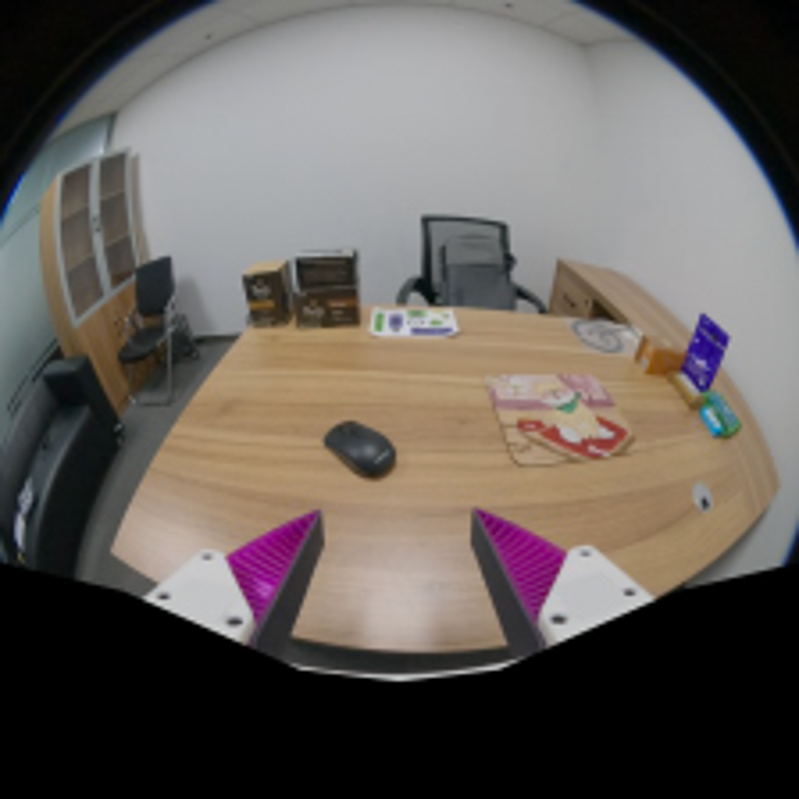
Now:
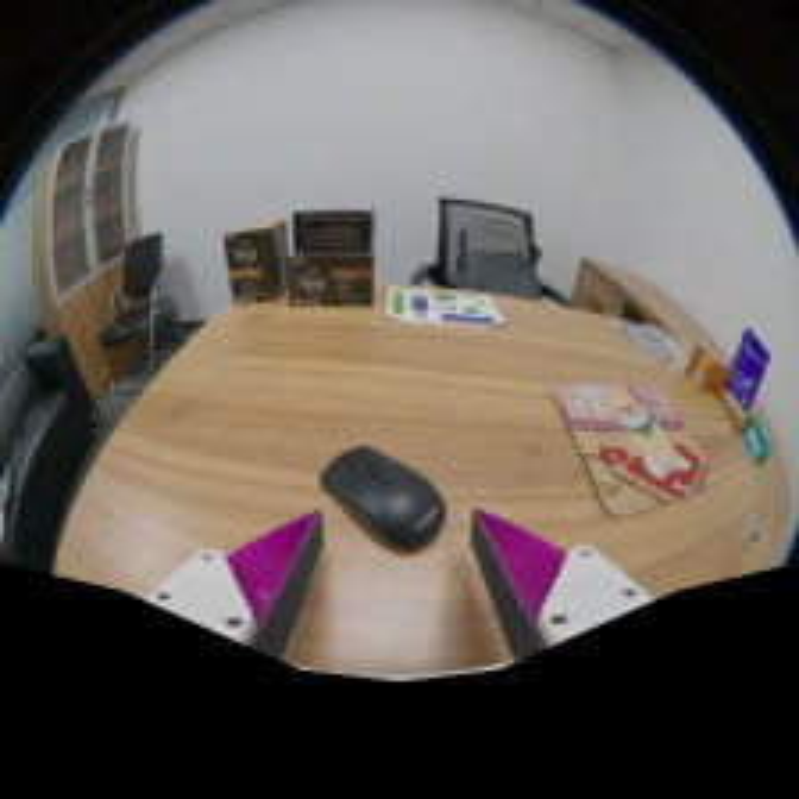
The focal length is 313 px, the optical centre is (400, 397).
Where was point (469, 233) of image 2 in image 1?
[448, 248]
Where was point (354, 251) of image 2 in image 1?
[344, 285]
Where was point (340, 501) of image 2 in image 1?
[334, 450]
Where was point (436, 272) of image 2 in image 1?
[422, 284]
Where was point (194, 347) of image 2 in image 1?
[228, 363]
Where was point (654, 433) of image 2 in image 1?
[577, 409]
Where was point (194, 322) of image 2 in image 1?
[207, 337]
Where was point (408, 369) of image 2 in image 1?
[382, 372]
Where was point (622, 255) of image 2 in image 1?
[601, 251]
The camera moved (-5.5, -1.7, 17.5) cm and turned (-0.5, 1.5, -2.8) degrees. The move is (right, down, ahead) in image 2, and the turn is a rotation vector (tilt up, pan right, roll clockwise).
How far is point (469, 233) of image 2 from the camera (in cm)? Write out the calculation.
Match in image 1: (448, 248)
Lens distortion: too large to triangulate
Depth: about 105.5 cm
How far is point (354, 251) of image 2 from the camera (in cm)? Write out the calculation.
Match in image 1: (344, 285)
Lens distortion: too large to triangulate
Depth: about 46.0 cm
